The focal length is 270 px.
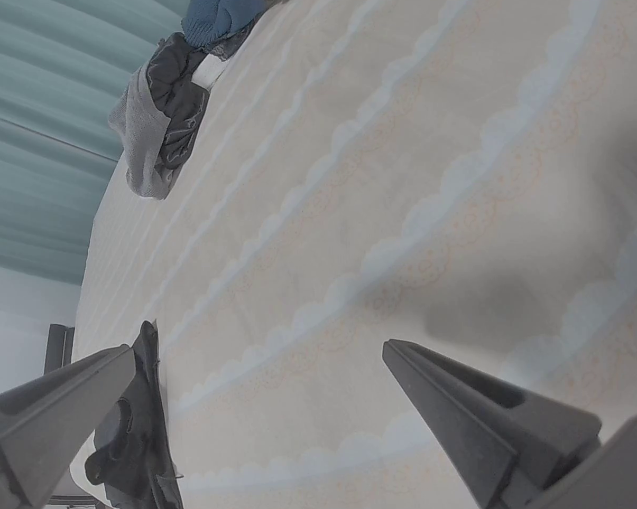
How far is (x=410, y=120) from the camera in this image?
0.468ft

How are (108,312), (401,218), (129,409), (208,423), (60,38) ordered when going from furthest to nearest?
(60,38) → (108,312) → (129,409) → (208,423) → (401,218)

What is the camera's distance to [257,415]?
0.17m

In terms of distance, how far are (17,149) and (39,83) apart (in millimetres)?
501

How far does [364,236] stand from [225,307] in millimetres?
135

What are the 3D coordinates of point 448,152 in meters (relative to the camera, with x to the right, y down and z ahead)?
(0.066, -0.048, 0.127)

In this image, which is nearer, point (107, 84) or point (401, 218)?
point (401, 218)

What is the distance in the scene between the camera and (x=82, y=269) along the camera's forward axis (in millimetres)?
1945

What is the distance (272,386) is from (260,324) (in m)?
0.04

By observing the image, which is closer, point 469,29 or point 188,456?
point 469,29

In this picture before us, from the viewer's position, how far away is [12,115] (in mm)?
780

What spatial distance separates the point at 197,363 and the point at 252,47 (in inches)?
15.43

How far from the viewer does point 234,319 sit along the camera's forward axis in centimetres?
21.0

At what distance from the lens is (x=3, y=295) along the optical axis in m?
1.41

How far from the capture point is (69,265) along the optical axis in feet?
6.05

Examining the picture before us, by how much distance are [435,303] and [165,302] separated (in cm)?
30.4

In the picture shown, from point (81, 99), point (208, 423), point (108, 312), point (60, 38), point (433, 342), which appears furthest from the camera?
point (81, 99)

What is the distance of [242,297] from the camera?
20.9 cm

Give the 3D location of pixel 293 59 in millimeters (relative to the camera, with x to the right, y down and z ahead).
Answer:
(-17, -189, 227)

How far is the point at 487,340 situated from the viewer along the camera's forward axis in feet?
0.35

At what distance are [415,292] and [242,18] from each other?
1.364 ft

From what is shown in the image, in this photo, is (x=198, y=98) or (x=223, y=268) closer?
(x=223, y=268)

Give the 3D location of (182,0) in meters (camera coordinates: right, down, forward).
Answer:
(-0.597, -1.230, 0.861)
